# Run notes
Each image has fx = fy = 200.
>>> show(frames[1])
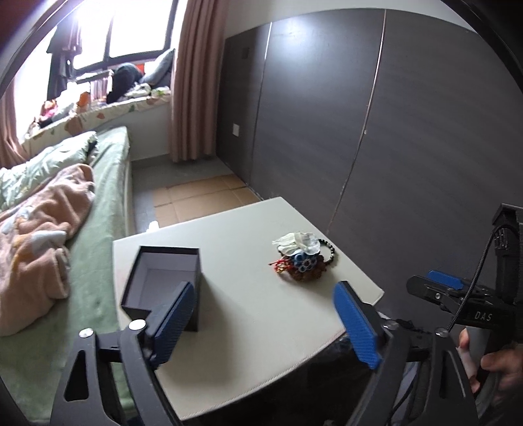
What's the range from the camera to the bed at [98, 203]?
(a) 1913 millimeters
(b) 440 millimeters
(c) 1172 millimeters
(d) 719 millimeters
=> (b) 440 millimeters
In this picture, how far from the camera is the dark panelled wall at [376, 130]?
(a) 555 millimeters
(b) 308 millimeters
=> (a) 555 millimeters
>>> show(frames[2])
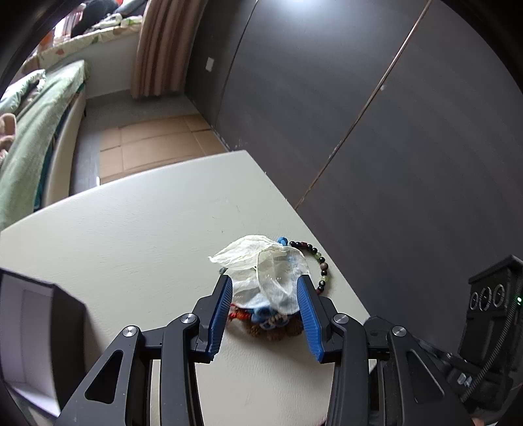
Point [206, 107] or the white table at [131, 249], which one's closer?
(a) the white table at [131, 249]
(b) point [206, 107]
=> (a) the white table at [131, 249]
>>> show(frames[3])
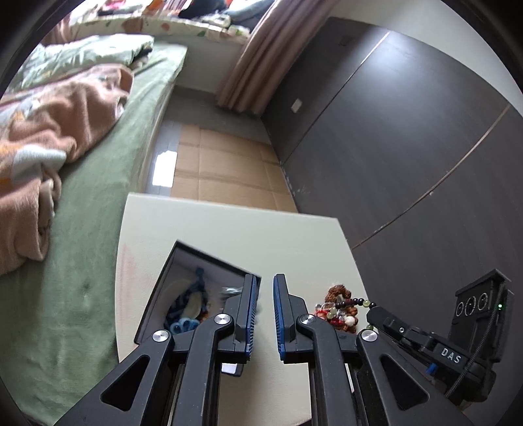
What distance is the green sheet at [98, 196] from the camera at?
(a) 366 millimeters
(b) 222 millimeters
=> (b) 222 millimeters
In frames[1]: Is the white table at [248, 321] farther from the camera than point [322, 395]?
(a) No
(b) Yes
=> (a) No
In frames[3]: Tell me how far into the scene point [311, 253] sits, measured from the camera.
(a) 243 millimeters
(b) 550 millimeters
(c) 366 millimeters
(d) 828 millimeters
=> (c) 366 millimeters
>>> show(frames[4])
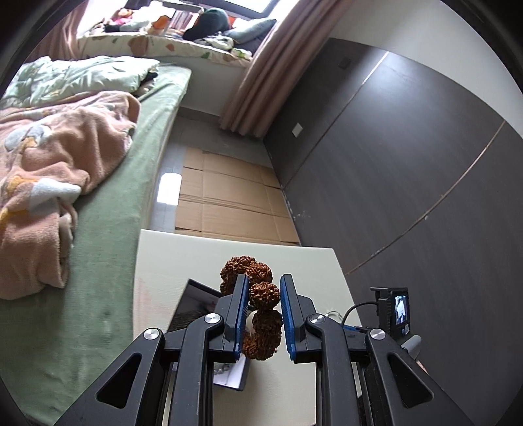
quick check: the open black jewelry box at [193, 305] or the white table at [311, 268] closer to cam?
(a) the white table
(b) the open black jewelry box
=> (b) the open black jewelry box
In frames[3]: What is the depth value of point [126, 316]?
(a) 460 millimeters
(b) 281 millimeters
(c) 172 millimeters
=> (c) 172 millimeters
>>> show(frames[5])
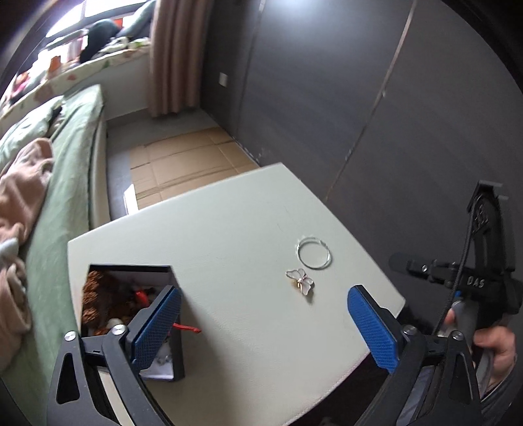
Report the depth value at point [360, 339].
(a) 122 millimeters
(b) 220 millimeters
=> (b) 220 millimeters
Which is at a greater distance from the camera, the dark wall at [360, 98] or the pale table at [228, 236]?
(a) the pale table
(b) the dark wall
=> (b) the dark wall
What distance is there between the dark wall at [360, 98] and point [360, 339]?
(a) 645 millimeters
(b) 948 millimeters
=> (a) 645 millimeters
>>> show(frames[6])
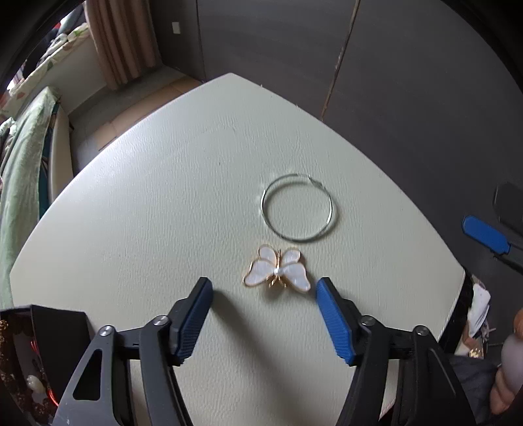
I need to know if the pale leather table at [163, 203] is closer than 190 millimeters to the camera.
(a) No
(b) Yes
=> (b) Yes
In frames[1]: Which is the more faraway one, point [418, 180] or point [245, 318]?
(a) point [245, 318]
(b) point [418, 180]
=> (b) point [418, 180]
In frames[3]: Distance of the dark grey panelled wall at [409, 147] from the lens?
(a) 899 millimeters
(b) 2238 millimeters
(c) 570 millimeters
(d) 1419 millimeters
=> (c) 570 millimeters
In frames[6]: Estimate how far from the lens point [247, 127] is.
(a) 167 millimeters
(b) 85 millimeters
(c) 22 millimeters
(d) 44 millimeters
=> (a) 167 millimeters
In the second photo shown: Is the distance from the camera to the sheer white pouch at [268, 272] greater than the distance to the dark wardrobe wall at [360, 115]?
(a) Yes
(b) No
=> (b) No
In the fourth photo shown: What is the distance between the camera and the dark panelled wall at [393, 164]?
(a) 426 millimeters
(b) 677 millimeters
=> (b) 677 millimeters
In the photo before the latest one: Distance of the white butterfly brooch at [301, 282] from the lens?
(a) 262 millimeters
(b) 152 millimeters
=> (a) 262 millimeters
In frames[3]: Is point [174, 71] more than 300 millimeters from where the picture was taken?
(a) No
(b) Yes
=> (b) Yes
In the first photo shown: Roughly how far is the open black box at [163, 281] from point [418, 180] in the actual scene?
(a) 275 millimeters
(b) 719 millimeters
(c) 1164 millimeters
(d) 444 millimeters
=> (b) 719 millimeters
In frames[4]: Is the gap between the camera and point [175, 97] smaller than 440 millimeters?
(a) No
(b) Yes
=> (a) No
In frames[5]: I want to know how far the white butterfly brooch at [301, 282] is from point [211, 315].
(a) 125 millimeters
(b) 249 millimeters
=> (a) 125 millimeters
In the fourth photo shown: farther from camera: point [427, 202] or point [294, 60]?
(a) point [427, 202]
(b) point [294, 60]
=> (b) point [294, 60]
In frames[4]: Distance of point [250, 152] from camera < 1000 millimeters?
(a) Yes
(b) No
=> (b) No
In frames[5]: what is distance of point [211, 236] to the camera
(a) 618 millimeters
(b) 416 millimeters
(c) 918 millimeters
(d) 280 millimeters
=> (d) 280 millimeters
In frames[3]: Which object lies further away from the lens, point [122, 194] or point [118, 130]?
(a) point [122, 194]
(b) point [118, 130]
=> (b) point [118, 130]
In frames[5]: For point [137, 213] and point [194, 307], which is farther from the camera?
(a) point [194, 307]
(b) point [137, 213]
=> (b) point [137, 213]
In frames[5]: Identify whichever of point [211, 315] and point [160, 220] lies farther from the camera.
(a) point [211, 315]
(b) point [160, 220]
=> (b) point [160, 220]
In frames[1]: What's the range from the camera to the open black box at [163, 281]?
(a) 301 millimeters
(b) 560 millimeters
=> (a) 301 millimeters
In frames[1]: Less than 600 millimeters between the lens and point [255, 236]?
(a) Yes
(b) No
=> (a) Yes
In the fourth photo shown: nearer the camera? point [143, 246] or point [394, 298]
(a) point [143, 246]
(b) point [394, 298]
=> (b) point [394, 298]
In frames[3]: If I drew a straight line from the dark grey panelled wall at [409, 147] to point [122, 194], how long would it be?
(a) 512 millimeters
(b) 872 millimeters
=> (b) 872 millimeters
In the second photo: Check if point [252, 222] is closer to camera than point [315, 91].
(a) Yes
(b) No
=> (a) Yes
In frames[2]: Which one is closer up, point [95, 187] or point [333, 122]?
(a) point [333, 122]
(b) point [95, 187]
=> (b) point [95, 187]
